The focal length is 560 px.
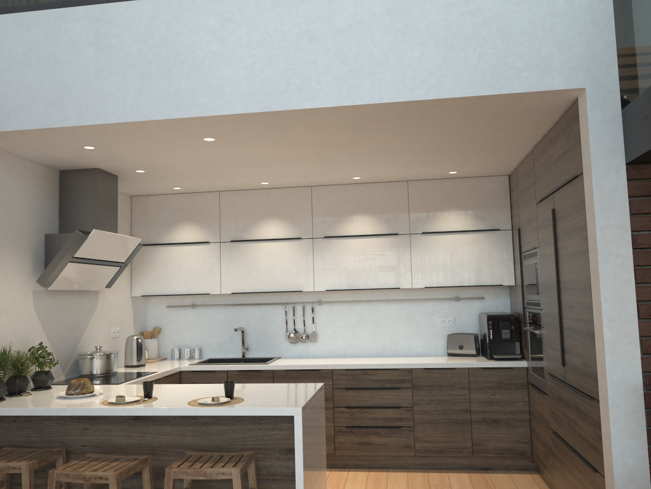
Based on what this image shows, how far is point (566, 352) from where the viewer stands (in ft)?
10.9

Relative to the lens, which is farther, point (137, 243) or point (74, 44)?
point (137, 243)

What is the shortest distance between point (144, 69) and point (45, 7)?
0.76 meters

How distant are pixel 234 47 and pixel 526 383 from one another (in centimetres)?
329

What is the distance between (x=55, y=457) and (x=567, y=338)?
297 centimetres

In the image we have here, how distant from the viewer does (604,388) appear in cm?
270

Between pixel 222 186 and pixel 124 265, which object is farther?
pixel 222 186

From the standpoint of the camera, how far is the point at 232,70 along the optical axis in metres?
3.07

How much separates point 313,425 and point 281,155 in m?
1.84

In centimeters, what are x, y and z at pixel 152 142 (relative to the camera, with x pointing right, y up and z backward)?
(-108, 64, -354)

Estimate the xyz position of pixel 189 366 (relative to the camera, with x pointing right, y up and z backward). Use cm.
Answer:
(-116, -104, -481)

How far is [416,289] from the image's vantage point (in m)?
5.19

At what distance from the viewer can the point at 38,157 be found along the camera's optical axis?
12.6 feet

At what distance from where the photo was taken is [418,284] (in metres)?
4.88

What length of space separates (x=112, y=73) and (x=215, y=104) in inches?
25.1

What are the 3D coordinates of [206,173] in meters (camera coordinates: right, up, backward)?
(-0.94, 0.56, -4.46)

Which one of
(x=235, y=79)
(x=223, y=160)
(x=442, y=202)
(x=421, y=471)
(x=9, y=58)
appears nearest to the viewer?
(x=235, y=79)

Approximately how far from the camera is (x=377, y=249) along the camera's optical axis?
496cm

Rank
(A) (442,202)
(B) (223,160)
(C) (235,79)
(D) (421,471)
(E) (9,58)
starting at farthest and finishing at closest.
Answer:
1. (A) (442,202)
2. (D) (421,471)
3. (B) (223,160)
4. (E) (9,58)
5. (C) (235,79)

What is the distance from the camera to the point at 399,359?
4840 mm

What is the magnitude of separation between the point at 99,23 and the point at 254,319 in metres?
2.99

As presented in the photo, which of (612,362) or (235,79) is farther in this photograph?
(235,79)

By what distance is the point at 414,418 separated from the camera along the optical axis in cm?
453
